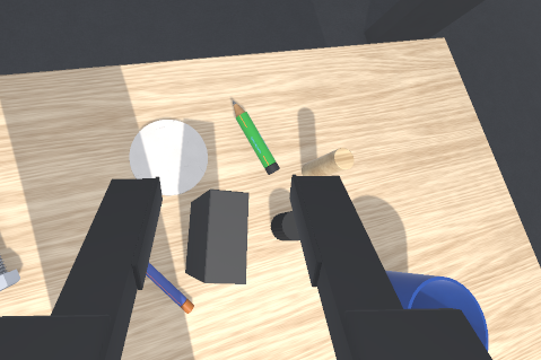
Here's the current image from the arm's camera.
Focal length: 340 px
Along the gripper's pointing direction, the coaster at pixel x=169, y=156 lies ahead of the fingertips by 225 millimetres.
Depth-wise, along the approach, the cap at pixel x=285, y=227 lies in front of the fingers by 171 millimetres.
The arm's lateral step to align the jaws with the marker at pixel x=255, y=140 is 36 millimetres right.
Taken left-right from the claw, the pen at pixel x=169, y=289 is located 54 millimetres left.
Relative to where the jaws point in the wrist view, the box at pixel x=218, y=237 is 135 millimetres down.
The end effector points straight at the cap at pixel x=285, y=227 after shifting 63 millimetres right and 192 millimetres down.
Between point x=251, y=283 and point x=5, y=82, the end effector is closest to point x=251, y=283.
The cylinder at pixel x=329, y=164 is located 270 millimetres from the end effector's fingertips.
